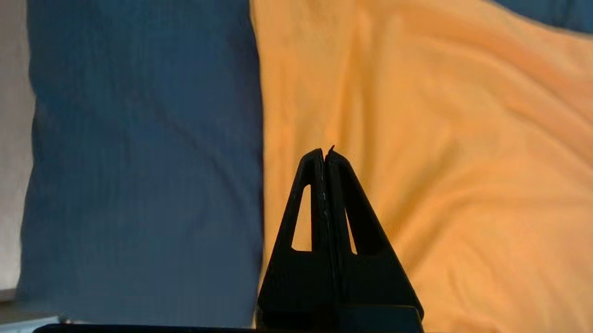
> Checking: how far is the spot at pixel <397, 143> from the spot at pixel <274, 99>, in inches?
3.9
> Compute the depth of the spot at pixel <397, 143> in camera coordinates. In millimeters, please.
229
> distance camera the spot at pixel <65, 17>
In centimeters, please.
17.5
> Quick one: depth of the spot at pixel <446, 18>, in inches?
8.5
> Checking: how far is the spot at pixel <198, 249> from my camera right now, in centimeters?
21.1
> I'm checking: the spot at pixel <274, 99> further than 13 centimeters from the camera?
Yes
